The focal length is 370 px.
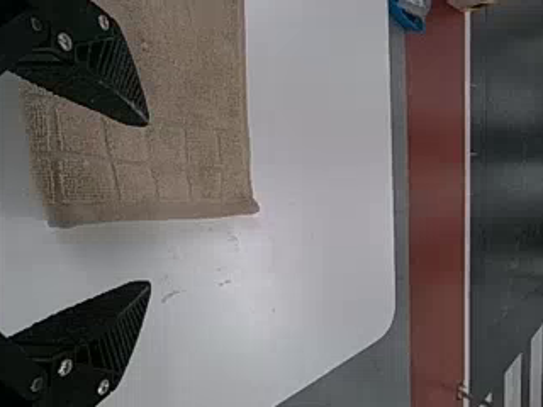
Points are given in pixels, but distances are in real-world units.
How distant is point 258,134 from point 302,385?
0.263 m

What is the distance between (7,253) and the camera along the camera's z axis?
0.217 metres

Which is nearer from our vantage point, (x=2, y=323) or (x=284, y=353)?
(x=2, y=323)

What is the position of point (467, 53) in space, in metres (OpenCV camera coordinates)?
(1.447, -1.110, 2.632)

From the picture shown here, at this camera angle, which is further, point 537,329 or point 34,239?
point 537,329

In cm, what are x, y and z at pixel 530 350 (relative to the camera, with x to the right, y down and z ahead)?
(299.4, 170.0, 409.4)

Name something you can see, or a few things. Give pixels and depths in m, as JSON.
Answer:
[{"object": "towel", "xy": [153, 160], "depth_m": 0.270}]

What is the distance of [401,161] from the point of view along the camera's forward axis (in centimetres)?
207.0

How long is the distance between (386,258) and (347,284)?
0.085 m

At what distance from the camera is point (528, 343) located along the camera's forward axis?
157.73 inches

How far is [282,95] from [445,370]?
284.4 centimetres

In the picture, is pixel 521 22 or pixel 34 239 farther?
pixel 521 22

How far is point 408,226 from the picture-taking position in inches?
84.64

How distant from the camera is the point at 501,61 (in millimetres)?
3115

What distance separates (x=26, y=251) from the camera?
22.2 cm

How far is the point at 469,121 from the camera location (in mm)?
2688

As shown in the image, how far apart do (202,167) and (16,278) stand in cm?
14.1

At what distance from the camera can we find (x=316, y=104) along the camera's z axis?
15.09 inches
